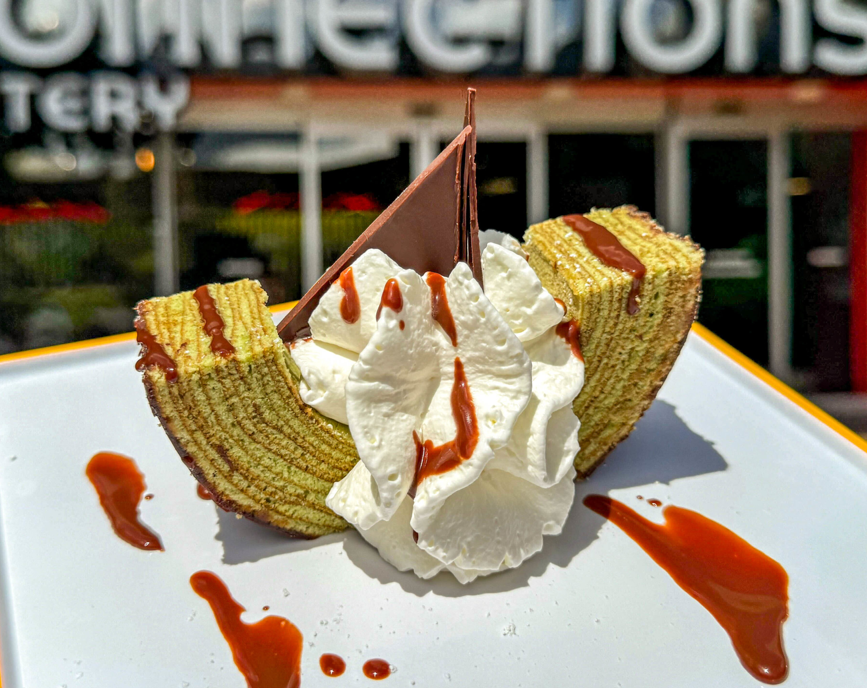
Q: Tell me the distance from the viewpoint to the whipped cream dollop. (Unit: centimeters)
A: 18.9
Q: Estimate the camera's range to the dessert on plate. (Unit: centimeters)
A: 19.2
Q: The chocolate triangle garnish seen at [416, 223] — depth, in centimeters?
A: 20.1
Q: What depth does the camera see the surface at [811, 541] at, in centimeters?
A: 20.8
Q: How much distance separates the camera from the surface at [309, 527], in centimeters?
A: 20.9
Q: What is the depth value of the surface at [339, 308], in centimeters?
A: 19.5
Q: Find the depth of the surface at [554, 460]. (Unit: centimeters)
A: 19.6
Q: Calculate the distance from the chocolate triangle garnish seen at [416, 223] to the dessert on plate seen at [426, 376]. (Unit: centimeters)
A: 3.8
